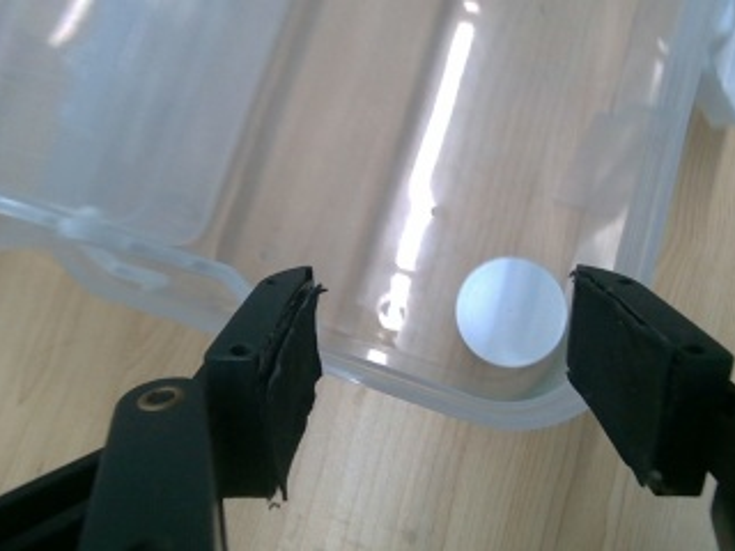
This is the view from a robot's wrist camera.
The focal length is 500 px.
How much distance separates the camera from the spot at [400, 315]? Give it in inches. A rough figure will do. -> Depth: 10 in.
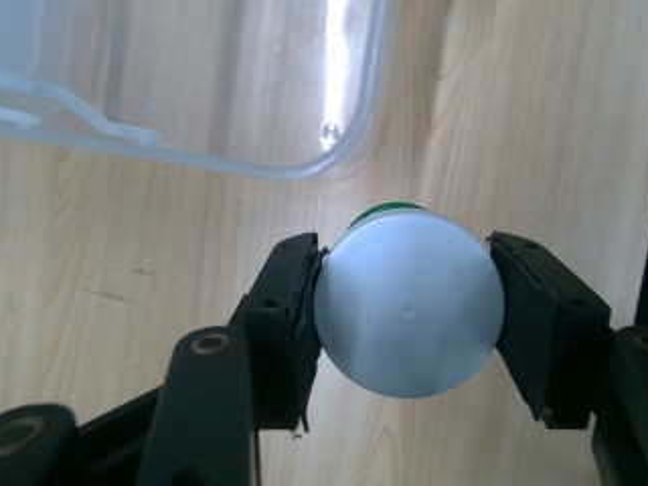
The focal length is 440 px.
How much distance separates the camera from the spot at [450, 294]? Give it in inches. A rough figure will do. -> Depth: 3 in.
